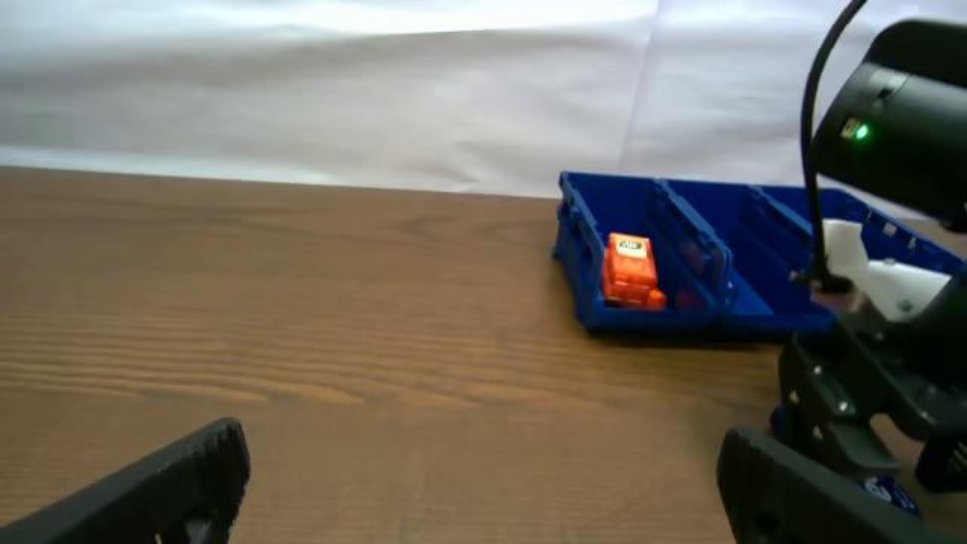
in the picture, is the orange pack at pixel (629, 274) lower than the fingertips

No.

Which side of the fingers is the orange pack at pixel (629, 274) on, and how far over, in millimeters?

Laterally, the orange pack at pixel (629, 274) lies away from the gripper tips by 110 mm right.

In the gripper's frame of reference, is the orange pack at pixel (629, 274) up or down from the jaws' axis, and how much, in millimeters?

The TCP, moving up or down in the tool frame to center on the orange pack at pixel (629, 274), needs to go 107 mm down.

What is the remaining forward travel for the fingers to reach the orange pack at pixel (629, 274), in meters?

The axial distance from the jaws to the orange pack at pixel (629, 274) is 0.297 m.

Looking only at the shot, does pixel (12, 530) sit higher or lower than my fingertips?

Pixel (12, 530) is lower in the shot.

